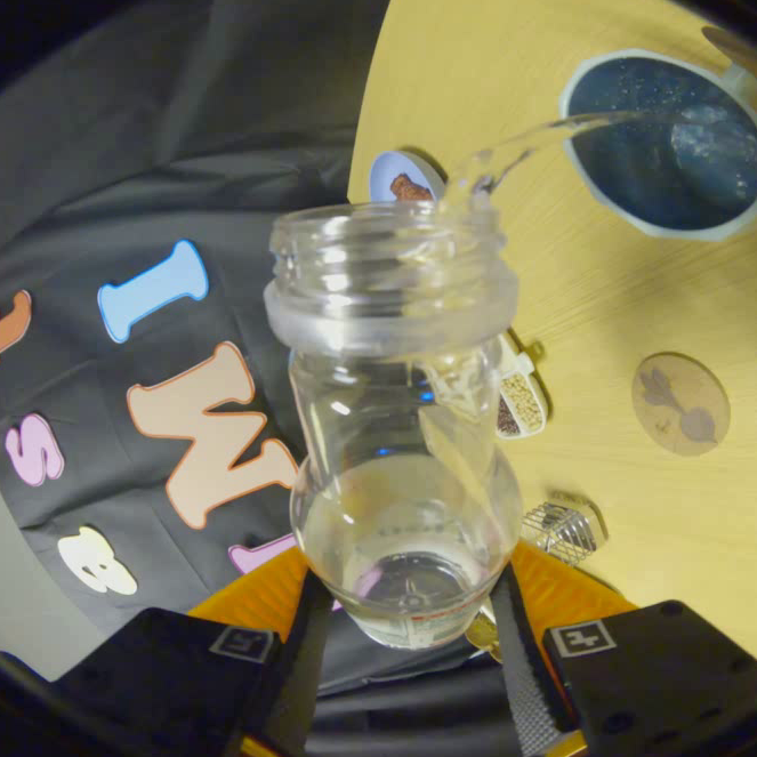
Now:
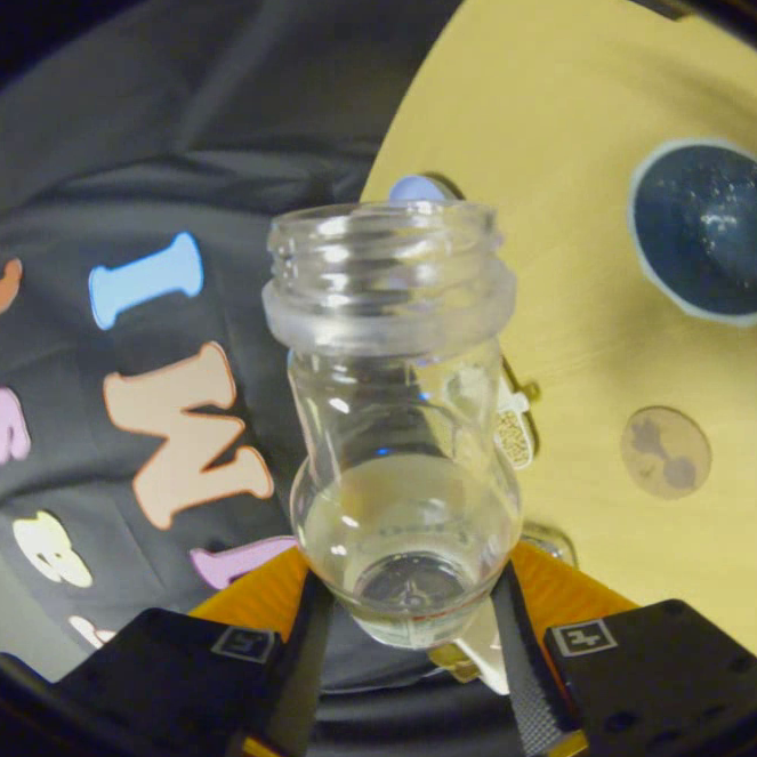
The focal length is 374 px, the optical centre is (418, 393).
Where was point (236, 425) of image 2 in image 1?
[259, 419]
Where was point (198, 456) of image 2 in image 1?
[224, 453]
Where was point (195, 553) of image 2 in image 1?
[233, 549]
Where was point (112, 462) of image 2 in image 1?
[144, 470]
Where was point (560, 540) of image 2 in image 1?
[586, 507]
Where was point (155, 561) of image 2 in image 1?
[196, 561]
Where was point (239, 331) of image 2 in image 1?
[250, 328]
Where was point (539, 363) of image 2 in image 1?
[540, 320]
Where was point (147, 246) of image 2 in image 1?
[149, 258]
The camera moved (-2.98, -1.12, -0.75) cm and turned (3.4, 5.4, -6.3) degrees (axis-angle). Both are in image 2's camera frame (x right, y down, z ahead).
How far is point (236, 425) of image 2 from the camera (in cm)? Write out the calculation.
Match in image 1: (259, 419)
Lens distortion: too large to triangulate
Estimated depth ≈ 62.6 cm
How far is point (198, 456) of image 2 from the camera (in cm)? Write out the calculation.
Match in image 1: (224, 453)
Lens distortion: too large to triangulate
Estimated depth ≈ 59.8 cm
